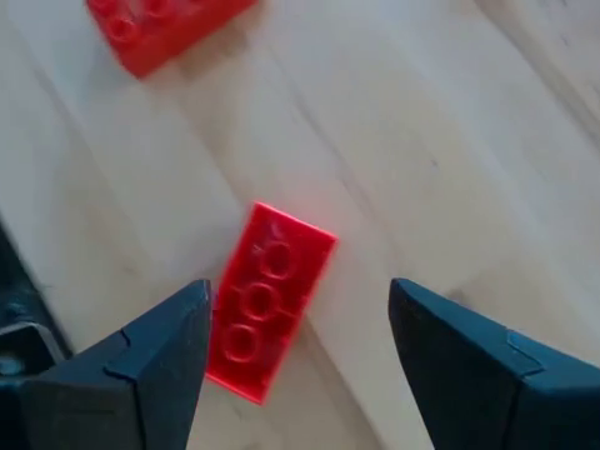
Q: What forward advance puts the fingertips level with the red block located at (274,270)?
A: Still 32mm.
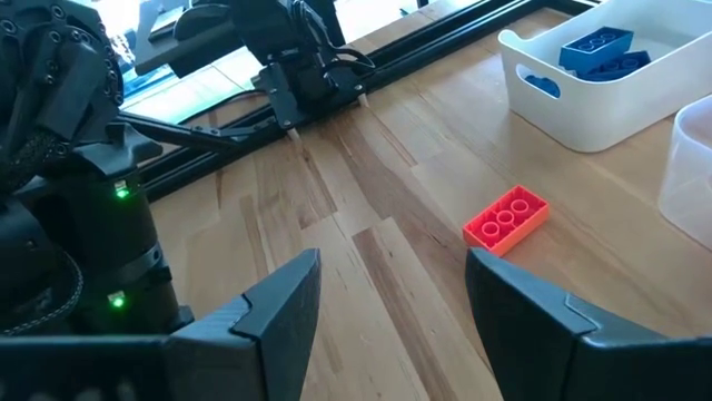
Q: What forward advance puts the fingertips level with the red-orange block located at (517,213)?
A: Still 174mm.
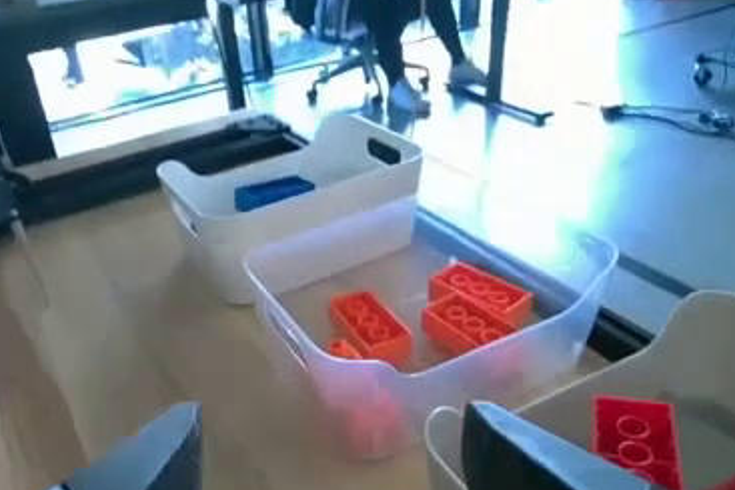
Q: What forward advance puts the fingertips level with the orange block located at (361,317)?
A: Still 318mm.
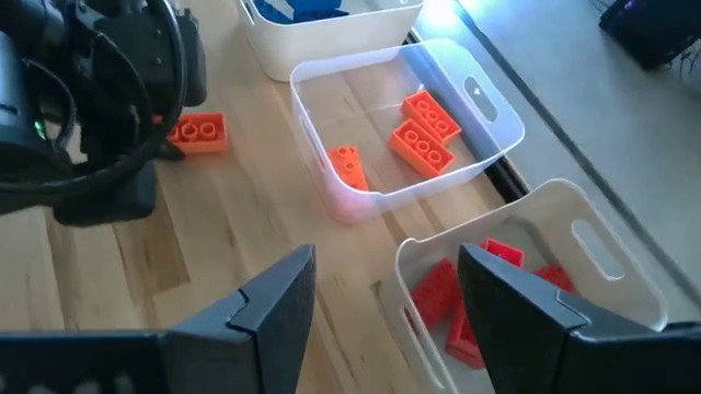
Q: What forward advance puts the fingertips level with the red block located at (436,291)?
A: Still 164mm.
